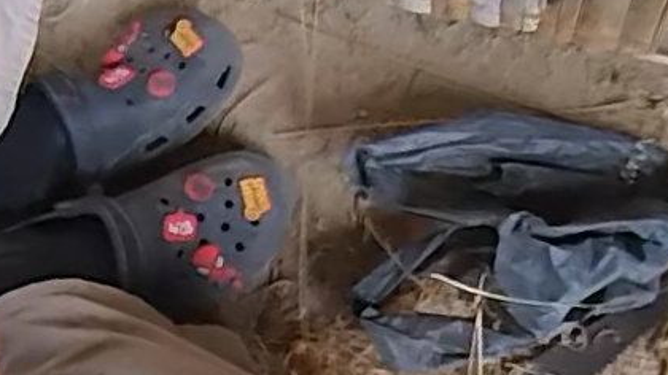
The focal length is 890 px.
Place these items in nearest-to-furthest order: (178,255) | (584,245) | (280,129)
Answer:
1. (584,245)
2. (178,255)
3. (280,129)

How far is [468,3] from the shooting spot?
26.91 inches

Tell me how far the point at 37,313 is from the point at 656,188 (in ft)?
1.41

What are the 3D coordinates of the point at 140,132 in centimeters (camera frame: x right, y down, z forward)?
(-14.7, -4.2, 68.5)

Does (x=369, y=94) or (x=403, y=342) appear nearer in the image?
(x=403, y=342)

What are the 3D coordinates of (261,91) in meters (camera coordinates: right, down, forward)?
(-0.059, -0.079, 0.735)

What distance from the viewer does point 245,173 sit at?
66.0 centimetres

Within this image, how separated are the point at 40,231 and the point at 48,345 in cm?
13.4

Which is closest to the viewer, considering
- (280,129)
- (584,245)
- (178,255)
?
(584,245)

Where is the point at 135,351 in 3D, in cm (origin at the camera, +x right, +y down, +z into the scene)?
(-11.6, 9.6, 52.7)

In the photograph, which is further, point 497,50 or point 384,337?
point 497,50

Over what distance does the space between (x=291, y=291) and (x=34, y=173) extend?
21.4 cm

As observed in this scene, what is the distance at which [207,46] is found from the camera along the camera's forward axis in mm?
693

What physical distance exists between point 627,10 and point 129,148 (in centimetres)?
38.1

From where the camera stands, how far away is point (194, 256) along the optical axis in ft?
2.16

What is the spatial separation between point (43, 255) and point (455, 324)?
11.66 inches

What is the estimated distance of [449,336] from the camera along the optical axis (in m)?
0.60

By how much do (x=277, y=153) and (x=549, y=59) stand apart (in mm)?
232

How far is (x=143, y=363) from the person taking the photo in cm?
51.4

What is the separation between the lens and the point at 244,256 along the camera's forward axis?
66.7cm

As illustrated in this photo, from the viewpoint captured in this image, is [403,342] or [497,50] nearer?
[403,342]

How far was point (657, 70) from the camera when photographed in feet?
2.32

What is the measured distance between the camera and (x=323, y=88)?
2.409 feet
